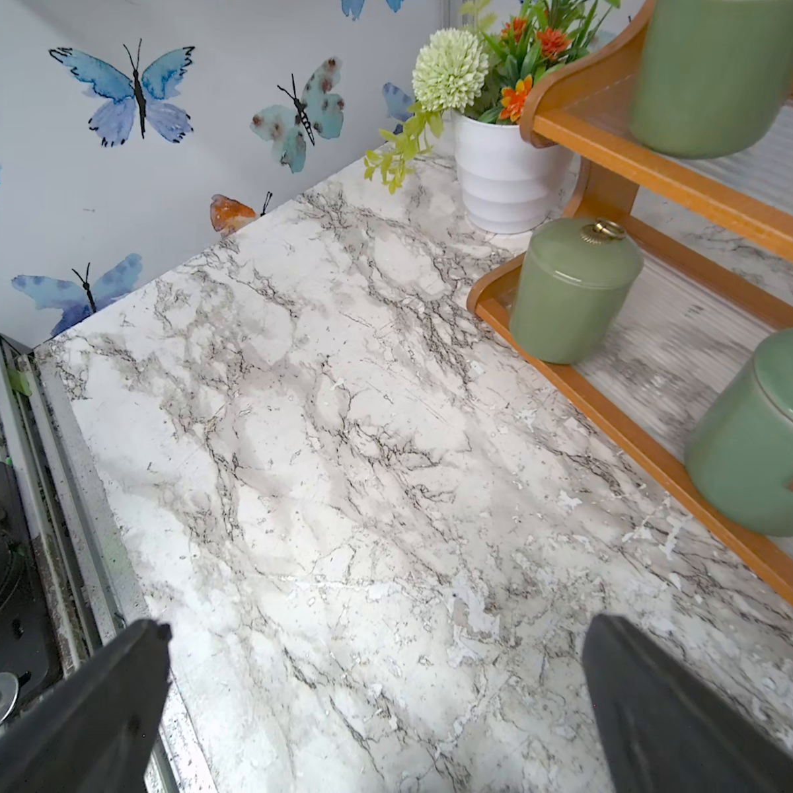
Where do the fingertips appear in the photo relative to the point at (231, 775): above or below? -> above
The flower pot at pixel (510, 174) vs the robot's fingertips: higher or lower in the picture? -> higher
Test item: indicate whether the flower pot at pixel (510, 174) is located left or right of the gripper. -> right
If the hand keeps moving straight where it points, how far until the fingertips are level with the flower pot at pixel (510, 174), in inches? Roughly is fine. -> 15
